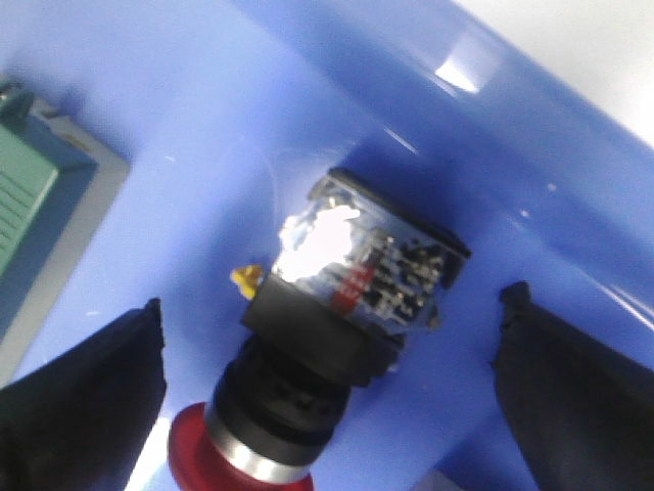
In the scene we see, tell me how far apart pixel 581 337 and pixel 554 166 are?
0.106 feet

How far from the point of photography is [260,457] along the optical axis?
10.6 cm

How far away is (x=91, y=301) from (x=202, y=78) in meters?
0.07

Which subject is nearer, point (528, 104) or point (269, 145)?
point (528, 104)

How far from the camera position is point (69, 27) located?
13.8 centimetres

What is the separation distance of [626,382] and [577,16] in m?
0.09

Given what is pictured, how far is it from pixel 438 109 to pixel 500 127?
14 mm

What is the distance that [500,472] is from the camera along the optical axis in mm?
136

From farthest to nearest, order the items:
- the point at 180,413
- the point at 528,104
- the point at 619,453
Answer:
the point at 180,413 → the point at 528,104 → the point at 619,453

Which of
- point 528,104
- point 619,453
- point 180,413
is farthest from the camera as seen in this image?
point 180,413

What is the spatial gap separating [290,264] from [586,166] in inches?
2.40

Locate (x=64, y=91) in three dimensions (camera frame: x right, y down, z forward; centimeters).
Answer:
(-7.3, -3.6, 14.0)

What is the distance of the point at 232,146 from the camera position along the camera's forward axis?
135 millimetres

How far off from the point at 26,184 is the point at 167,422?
80 mm

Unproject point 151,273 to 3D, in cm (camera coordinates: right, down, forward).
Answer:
(-5.1, 1.5, 14.5)

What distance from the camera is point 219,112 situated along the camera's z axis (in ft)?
0.44

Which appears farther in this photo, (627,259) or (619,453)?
(627,259)

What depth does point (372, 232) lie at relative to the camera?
0.10 meters

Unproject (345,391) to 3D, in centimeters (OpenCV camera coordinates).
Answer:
(0.4, 3.8, 11.4)

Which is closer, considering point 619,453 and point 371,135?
point 619,453

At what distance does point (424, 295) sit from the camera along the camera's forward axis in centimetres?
10.3

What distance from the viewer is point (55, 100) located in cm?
14.0

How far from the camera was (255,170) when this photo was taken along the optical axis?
0.14 meters
